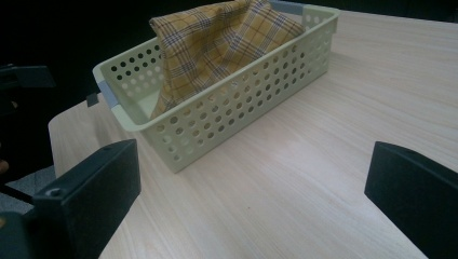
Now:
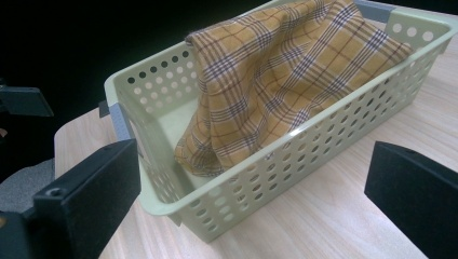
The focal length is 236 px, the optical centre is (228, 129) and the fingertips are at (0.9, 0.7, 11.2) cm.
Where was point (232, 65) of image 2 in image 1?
[181, 38]
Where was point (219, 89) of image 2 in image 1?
[173, 52]
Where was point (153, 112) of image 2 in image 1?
[133, 96]
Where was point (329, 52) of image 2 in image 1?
[251, 31]
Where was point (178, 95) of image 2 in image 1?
[153, 82]
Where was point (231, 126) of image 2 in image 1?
[184, 80]
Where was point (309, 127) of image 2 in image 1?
[235, 76]
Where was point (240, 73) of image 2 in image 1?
[187, 43]
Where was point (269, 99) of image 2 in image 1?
[215, 67]
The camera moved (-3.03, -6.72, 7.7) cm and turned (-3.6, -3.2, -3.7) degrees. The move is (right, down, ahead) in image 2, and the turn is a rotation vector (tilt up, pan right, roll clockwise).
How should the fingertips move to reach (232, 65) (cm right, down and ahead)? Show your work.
Match in image 1: (181, 38)
Lens distortion: small
Without the rotation = (181, 38) rotated by (3.6, 3.2, 3.7) degrees = (200, 19)
Shift in y = 19 - 65 = -46 px
Pixels from centre = 19 - 129 = -110 px
Depth = (focal length · move down - pixels from centre · move ahead) / shift = (236 · (-6.72) - (-110) · 7.7) / (-46) = (-1585.92 - (-847)) / (-46) = -738.92 / (-46) = 16.1 cm
Right of the camera = (x - centre x) · depth / focal length = (232 - 228) · 16.1 / 236 = 0.3 cm
Down from the camera = (y - centre y) · depth / focal length = (65 - 129) · 16.1 / 236 = -4.4 cm
Offset = (right, down, depth) - fingertips = (0.3, -4.4, 16.1) - (0.9, 0.7, 11.2) = (-0.6, -5.1, 4.9) cm
If I closed now, would that point be between the fingertips? no
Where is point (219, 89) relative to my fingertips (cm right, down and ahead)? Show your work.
Match in image 1: (173, 52)
Lens distortion: small
Without the rotation = (173, 52) rotated by (3.6, 3.2, 3.7) degrees = (191, 33)
Shift in y = 33 - 89 = -56 px
Pixels from centre = 33 - 129 = -96 px
Depth = (focal length · move down - pixels from centre · move ahead) / shift = (236 · (-6.72) - (-96) · 7.7) / (-56) = (-1585.92 - (-739.2)) / (-56) = -846.72 / (-56) = 15.1 cm
Right of the camera = (x - centre x) · depth / focal length = (219 - 228) · 15.1 / 236 = -0.6 cm
Down from the camera = (y - centre y) · depth / focal length = (89 - 129) · 15.1 / 236 = -2.6 cm
Offset = (right, down, depth) - fingertips = (-0.6, -2.6, 15.1) - (0.9, 0.7, 11.2) = (-1.5, -3.3, 3.9) cm
If I closed now, would that point be between the fingertips? no
